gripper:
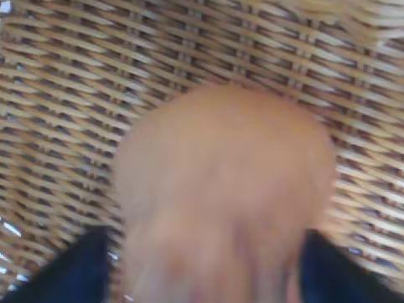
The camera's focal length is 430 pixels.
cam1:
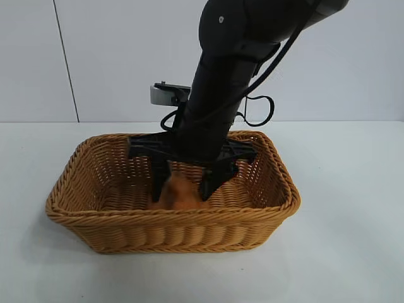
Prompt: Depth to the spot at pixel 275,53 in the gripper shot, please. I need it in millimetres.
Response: 157 mm

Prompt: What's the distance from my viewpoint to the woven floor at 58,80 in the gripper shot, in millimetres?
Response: 178 mm

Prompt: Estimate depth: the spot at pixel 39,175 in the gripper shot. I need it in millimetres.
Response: 190 mm

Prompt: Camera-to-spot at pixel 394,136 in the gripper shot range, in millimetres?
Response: 155 mm

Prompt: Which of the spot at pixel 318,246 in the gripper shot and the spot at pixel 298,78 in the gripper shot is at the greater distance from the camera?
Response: the spot at pixel 298,78 in the gripper shot

